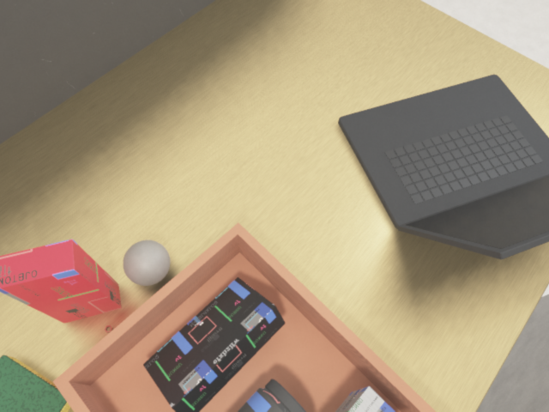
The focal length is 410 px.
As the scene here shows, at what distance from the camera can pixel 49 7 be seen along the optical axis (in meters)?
0.64

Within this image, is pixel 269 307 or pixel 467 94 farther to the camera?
pixel 467 94

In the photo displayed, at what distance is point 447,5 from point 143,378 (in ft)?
8.02

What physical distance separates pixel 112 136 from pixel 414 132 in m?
0.55

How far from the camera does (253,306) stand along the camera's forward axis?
21.23 inches

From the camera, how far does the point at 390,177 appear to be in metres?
0.71

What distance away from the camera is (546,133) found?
0.78 metres

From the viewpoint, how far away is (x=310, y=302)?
1.770 ft

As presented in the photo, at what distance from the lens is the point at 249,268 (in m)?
0.63

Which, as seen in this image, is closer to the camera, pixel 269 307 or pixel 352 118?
pixel 269 307

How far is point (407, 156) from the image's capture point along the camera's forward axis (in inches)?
28.77

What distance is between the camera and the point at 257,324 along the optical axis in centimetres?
51.7

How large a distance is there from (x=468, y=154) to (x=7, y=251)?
31.08 inches

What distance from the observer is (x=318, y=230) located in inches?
26.40

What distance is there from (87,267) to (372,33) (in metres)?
0.75

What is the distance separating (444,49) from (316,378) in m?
0.72

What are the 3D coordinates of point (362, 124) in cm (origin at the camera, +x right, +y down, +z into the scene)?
(16.3, -15.0, 76.0)

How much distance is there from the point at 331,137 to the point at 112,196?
1.312 ft

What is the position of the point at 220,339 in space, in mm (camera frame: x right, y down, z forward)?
(-68, 169, 518)

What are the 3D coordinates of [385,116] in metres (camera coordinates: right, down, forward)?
(0.209, -0.169, 0.771)
